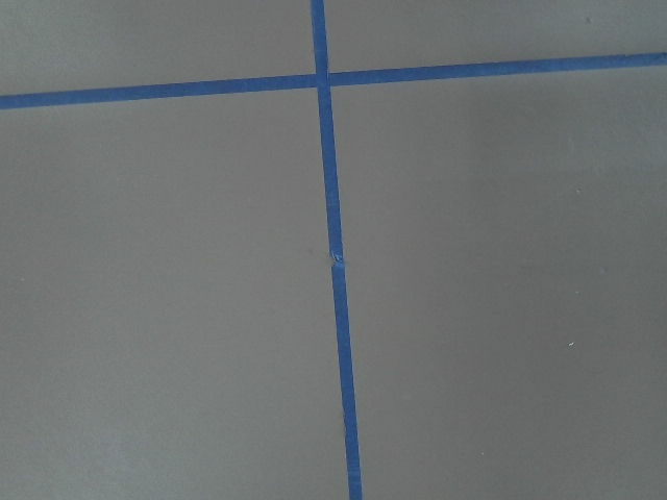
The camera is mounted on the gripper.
point x=632, y=141 observed depth - 0.375 m.
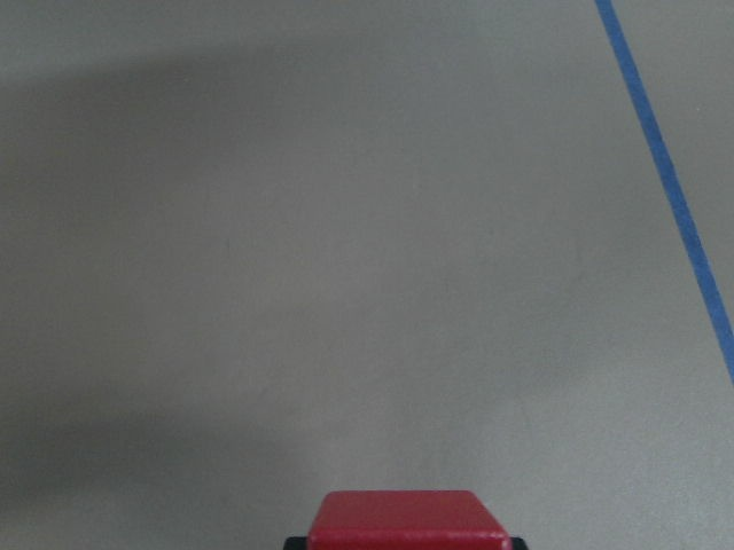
point x=621, y=60 observed depth - 0.301 m.
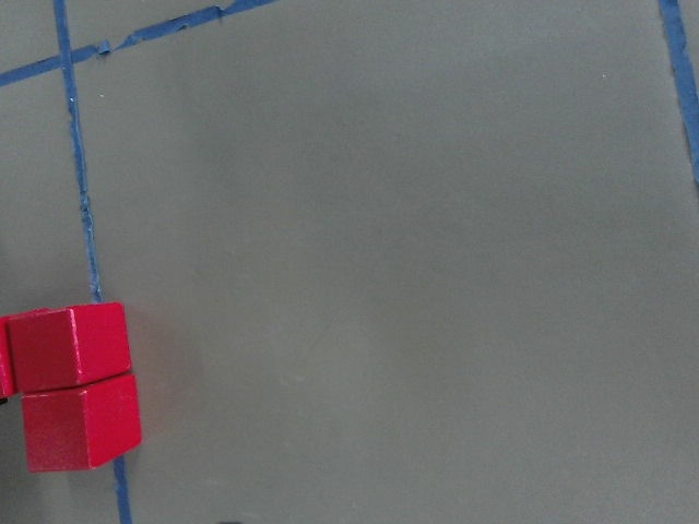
point x=519, y=91 observed depth - 0.304 m.
